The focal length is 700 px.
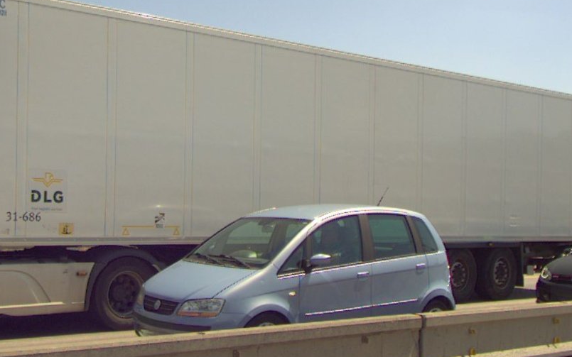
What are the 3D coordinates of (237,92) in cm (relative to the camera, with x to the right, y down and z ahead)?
(-71, -118, 1011)

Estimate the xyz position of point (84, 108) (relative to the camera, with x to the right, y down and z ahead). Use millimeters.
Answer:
(-2489, -853, 8476)

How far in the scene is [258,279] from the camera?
6717 mm

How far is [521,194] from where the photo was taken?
14885 millimetres

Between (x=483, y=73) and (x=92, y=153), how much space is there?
8295 millimetres

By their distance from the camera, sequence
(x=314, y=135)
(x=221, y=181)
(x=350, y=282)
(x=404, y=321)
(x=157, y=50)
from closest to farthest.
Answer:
(x=404, y=321)
(x=350, y=282)
(x=157, y=50)
(x=221, y=181)
(x=314, y=135)

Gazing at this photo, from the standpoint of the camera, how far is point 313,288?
710 cm

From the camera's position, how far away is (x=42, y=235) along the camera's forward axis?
8090 millimetres

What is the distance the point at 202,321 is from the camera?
642 centimetres

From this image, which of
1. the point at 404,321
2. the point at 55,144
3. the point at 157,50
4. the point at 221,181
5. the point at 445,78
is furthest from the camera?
the point at 445,78

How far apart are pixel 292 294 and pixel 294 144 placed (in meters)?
4.30

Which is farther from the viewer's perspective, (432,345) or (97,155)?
(97,155)

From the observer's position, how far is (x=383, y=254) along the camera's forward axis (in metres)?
7.79

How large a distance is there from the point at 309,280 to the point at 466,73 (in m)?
7.87

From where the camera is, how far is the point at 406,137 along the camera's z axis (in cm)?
1258

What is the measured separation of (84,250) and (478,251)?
823 cm

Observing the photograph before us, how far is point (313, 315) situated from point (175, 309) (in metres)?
1.43

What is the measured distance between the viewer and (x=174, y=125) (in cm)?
938

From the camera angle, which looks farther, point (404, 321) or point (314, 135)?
point (314, 135)

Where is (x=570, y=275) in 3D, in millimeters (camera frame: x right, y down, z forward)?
(4417, 1521, 12196)

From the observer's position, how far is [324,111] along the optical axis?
37.2ft

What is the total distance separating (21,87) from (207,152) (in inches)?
111

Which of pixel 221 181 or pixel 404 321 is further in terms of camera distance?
pixel 221 181
